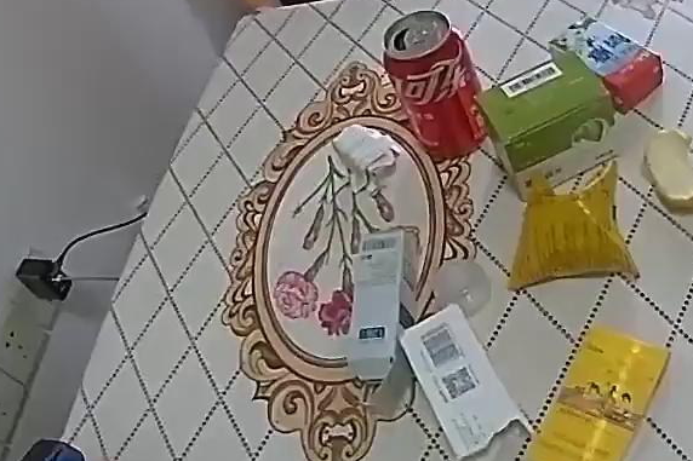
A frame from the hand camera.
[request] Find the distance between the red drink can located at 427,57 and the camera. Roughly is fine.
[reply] 53 centimeters
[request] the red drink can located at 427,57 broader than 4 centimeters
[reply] yes
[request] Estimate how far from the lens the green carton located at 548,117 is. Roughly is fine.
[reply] 52 centimeters
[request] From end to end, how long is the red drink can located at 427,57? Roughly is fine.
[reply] 12 centimeters
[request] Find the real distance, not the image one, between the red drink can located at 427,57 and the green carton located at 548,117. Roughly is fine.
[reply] 10 centimeters
